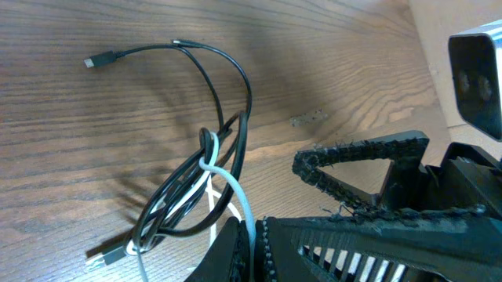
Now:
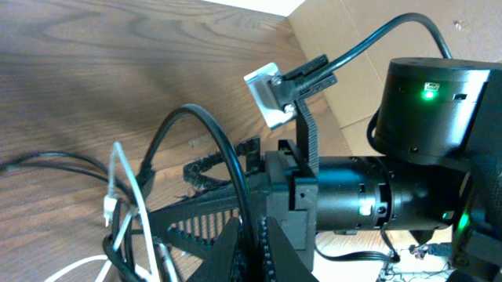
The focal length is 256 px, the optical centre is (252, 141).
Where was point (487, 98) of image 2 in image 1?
moved
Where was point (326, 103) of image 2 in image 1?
[435, 94]
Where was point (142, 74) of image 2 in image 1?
[250, 36]
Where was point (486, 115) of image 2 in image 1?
moved
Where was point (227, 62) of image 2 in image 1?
[336, 32]
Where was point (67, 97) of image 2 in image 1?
[177, 53]
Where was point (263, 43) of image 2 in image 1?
[375, 14]
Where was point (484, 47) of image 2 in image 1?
out of view
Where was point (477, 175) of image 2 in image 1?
moved
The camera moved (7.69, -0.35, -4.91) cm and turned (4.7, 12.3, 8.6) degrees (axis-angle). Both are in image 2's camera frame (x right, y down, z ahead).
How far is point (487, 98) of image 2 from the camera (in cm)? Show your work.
Match in image 1: it moved, so can't triangulate
Depth by eye ~ 13.5 cm
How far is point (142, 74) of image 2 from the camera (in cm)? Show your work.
Match in image 1: (250, 36)
Lens distortion: small
With the camera's turn undone = (250, 36) rotated by (-4.7, -12.3, -8.6) degrees = (181, 63)
Shift in x = 181 - 142 = 39 px
Pixels from centre = 181 - 252 = -71 px
Depth = (focal length * move right - pixels from centre * move ahead) / shift = (256 * 7.69 - (-71) * (-4.91)) / 39 = (1968.64 - 348.61) / 39 = 1620.03 / 39 = 41.5 cm
